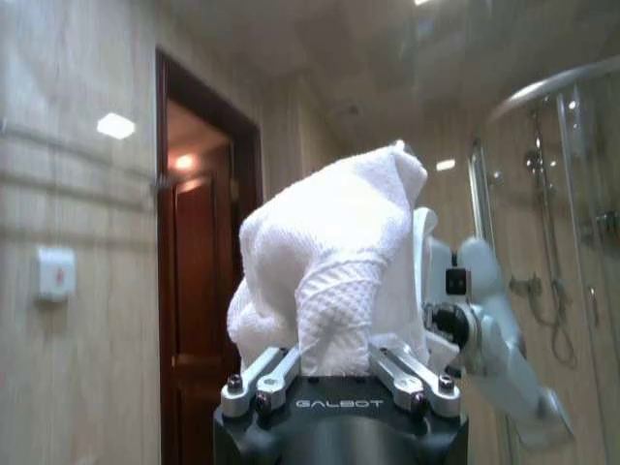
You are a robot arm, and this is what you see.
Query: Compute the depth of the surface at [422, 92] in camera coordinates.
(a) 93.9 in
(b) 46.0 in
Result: (a) 93.9 in
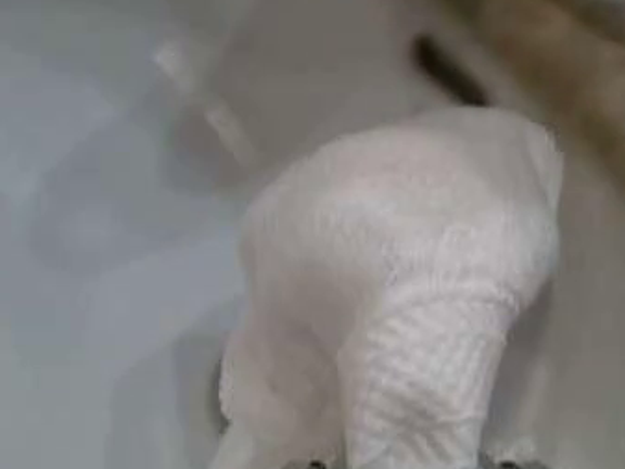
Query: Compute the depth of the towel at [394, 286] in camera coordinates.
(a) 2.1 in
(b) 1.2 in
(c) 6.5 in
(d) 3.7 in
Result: (c) 6.5 in
